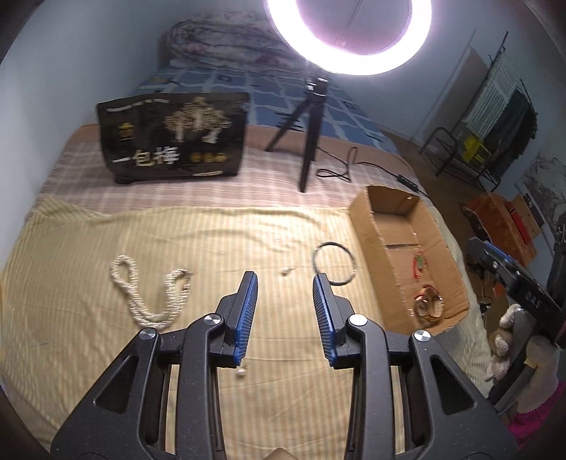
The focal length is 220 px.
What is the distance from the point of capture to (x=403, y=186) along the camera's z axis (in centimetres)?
52.3

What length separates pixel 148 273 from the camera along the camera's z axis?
227 mm

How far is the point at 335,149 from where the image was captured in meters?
0.527

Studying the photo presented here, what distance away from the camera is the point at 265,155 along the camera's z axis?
42.9cm

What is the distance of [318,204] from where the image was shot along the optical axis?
1.255 ft

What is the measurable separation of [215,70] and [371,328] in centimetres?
107.2

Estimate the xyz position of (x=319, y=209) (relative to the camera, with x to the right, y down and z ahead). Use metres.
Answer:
(0.062, -0.023, 0.367)

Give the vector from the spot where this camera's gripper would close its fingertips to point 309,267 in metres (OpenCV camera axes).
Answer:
(0.037, 0.027, 0.168)

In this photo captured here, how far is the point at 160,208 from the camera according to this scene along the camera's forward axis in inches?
11.12

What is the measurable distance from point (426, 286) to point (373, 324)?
30.9 cm

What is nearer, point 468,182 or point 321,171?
point 321,171

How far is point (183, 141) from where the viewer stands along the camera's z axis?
0.941ft

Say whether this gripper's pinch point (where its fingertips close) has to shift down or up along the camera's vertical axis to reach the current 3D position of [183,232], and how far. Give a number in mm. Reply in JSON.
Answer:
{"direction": "up", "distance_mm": 22}

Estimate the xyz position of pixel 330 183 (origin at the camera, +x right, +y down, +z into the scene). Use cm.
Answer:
(9.6, -8.0, 43.2)

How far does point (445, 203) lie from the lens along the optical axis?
1.302 metres

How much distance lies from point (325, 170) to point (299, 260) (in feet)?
0.758

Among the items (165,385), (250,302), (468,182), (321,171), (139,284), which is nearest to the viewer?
(165,385)

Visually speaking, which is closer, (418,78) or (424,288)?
(424,288)

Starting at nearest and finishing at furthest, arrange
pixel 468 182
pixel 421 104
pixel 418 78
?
1. pixel 418 78
2. pixel 421 104
3. pixel 468 182

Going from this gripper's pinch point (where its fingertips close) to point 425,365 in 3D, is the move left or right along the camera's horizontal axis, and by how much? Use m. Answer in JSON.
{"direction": "right", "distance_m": 0.046}

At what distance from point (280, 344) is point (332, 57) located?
1.277ft

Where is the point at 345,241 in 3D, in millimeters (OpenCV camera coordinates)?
(100, 30, 344)

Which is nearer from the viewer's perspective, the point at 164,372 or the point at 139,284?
the point at 164,372

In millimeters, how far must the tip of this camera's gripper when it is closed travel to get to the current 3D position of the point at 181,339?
73

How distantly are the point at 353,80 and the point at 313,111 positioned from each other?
147.3 centimetres

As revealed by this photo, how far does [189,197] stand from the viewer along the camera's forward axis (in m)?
0.314

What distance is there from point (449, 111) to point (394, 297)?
2378 mm
